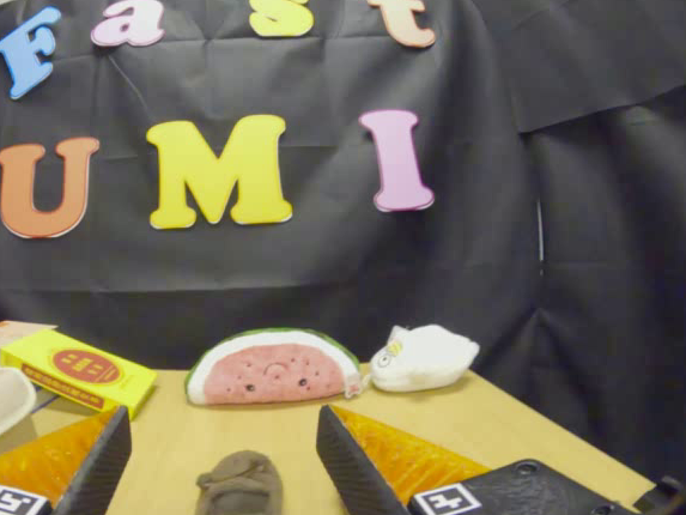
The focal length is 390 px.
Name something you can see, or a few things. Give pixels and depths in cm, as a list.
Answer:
- white plush toy [423, 358]: 63.8 cm
- watermelon plush [274, 369]: 60.7 cm
- wooden table [511, 435]: 46.6 cm
- yellow box [80, 371]: 50.2 cm

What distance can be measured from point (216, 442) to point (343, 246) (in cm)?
60.7

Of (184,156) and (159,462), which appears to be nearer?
(159,462)

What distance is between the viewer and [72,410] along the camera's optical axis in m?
0.473

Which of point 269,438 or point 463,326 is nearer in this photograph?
point 269,438

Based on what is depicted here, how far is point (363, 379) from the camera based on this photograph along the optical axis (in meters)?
0.672

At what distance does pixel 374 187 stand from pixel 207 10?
0.774 m

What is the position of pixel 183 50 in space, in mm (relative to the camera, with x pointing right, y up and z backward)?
(-400, 658, -851)

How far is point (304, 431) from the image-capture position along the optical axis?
52.3cm

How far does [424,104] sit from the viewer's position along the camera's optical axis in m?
0.968

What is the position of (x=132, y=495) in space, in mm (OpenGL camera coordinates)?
(-203, -314, -301)

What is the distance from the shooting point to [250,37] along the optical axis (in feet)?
2.932

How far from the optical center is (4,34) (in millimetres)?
698

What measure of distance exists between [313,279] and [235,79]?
62.9 cm

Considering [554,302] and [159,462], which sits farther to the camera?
[554,302]

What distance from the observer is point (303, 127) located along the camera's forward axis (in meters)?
0.930

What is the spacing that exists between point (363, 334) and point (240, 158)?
23.39 inches

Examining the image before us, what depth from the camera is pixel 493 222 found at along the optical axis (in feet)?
3.229
